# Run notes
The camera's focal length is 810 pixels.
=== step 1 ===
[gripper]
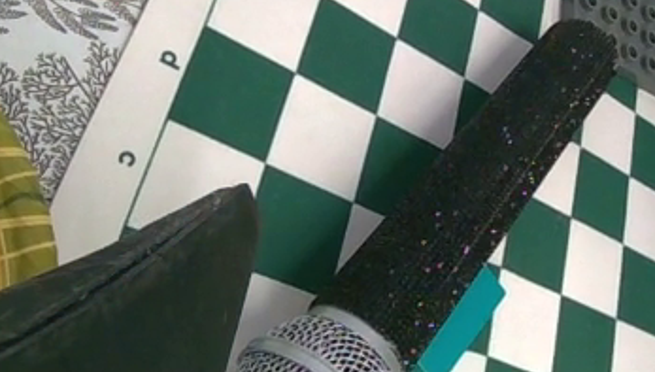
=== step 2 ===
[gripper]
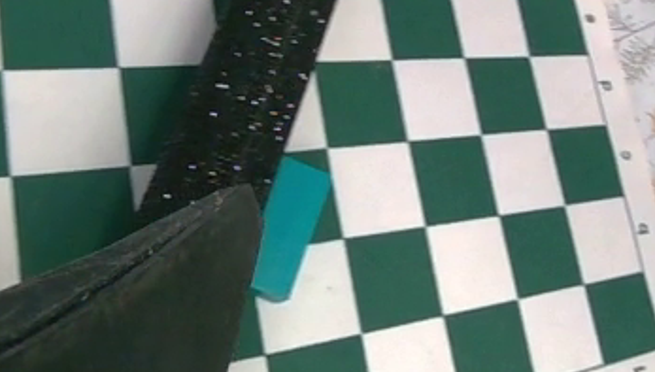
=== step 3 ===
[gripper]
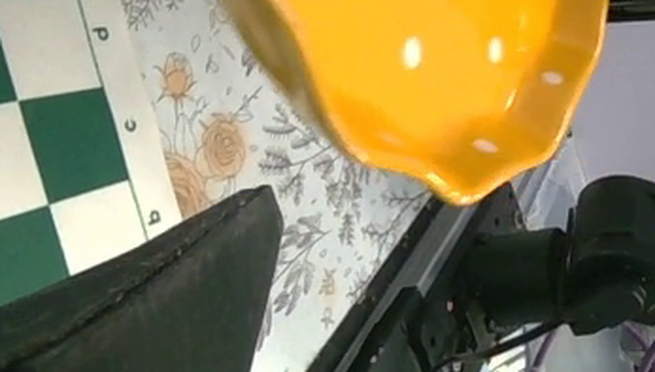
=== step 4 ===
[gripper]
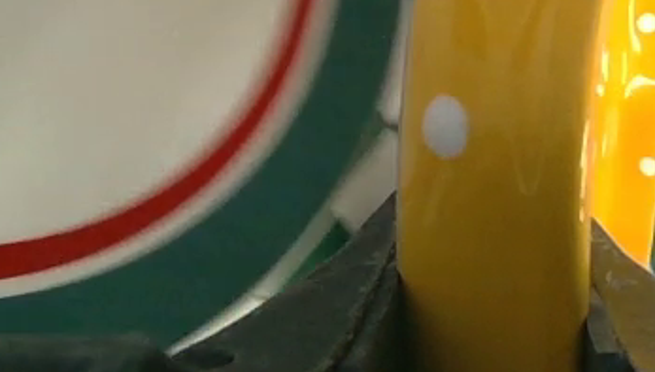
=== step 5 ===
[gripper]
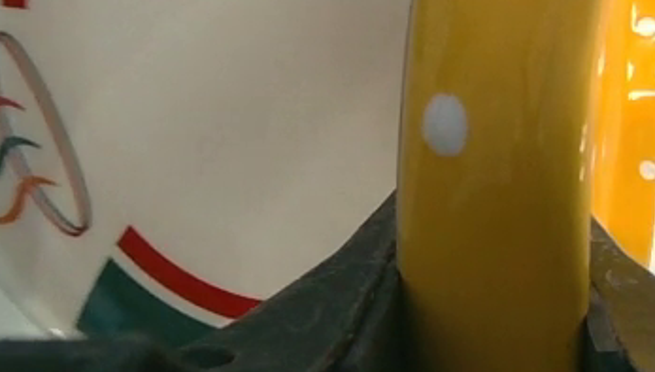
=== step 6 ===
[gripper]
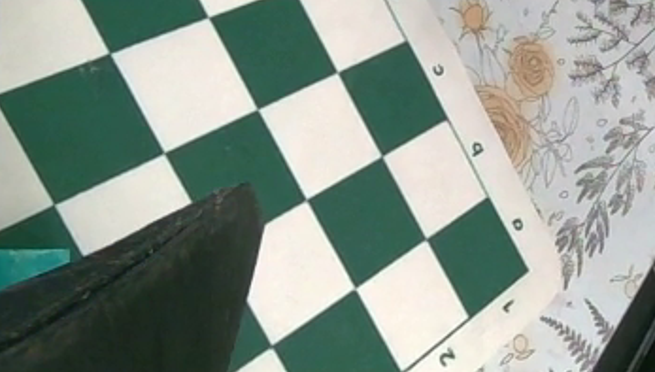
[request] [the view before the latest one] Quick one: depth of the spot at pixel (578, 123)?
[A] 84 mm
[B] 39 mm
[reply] [A] 84 mm
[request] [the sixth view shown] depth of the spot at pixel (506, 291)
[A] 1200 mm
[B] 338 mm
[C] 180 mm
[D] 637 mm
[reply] [B] 338 mm
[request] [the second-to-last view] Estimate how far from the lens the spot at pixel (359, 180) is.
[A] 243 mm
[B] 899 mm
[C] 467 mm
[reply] [A] 243 mm
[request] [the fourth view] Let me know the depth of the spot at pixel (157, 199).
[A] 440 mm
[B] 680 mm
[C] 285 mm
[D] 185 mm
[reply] [D] 185 mm
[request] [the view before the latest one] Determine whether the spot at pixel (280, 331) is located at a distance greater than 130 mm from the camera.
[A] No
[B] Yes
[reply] [A] No
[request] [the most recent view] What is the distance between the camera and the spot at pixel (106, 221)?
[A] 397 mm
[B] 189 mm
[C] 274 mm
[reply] [C] 274 mm
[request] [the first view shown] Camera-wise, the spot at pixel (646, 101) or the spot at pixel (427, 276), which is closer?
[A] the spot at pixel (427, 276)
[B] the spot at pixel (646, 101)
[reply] [A] the spot at pixel (427, 276)
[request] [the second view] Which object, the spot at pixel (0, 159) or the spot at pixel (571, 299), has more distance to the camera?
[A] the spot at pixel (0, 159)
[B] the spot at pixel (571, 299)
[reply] [B] the spot at pixel (571, 299)
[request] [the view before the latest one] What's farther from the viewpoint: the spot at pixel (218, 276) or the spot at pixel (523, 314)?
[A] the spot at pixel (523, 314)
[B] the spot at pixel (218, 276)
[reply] [B] the spot at pixel (218, 276)
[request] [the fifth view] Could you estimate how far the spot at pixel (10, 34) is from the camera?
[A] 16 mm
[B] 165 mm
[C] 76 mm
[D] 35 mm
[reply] [B] 165 mm
